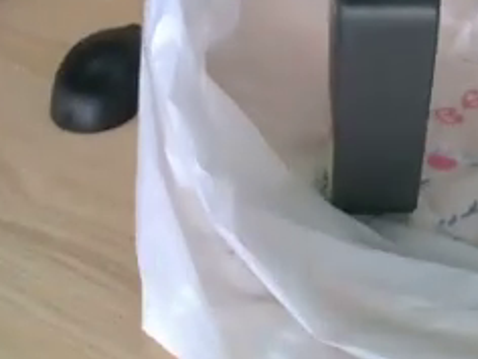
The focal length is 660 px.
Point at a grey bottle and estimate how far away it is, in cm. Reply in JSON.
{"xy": [381, 35], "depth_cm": 23.6}
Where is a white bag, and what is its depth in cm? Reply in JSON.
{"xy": [235, 136], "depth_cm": 24.6}
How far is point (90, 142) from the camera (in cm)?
34.8
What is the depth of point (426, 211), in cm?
28.0
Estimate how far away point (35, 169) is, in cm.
33.4
